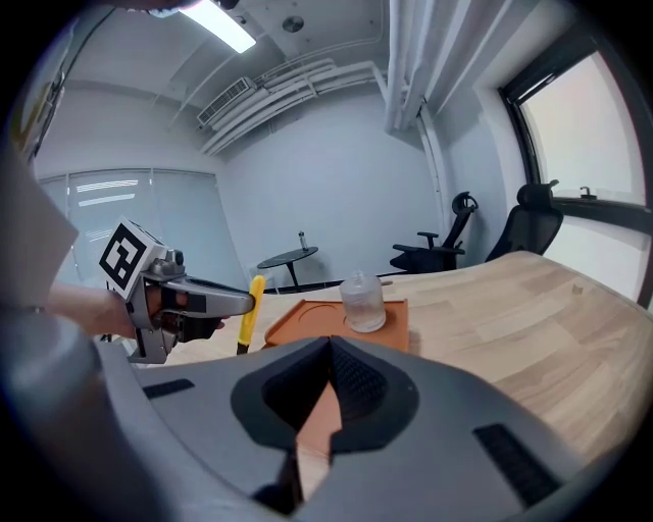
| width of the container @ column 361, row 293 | 2.3 inches |
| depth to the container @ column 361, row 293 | 8.5 inches |
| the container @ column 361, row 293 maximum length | 3.9 inches |
